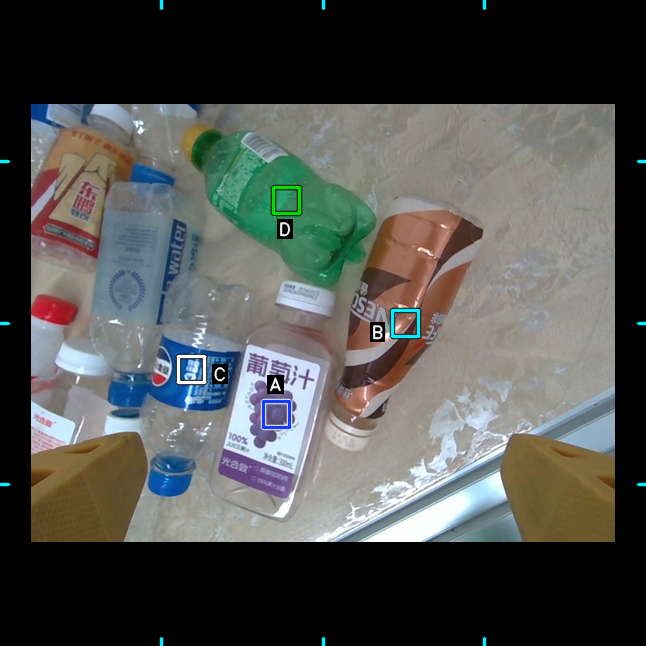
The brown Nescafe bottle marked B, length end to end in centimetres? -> 16.3 centimeters
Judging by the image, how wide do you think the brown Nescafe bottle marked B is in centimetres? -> 5.3 centimeters
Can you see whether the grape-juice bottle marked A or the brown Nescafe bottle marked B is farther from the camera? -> the grape-juice bottle
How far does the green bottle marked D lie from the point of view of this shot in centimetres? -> 21.6 centimeters
